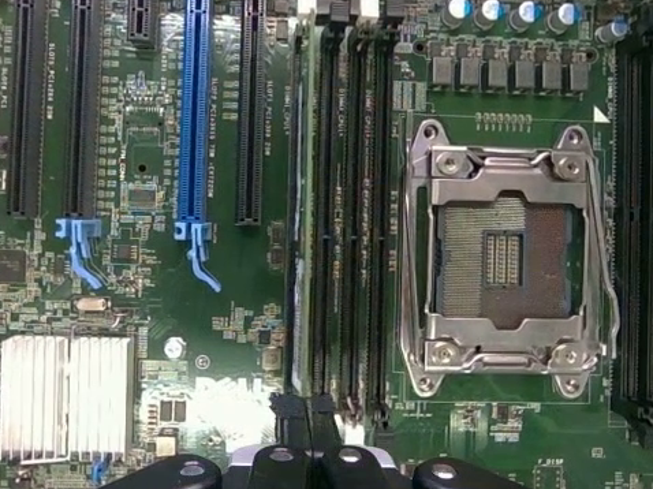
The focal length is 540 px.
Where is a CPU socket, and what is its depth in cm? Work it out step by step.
Pixel: (507, 291)
Edges: (508, 373), (510, 149)
Apparent size = sqrt((510 - 508)^2 + (373 - 149)^2) = 224 px
Physical size ≈ 8.4 cm
Distance from the camera = focal length * physical size / apparent size = 540 * 8.4 / 224 = 20.2 cm
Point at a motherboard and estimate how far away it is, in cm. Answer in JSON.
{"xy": [362, 144], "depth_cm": 20.3}
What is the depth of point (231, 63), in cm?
20.4
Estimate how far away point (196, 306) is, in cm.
20.1
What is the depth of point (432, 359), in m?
0.199
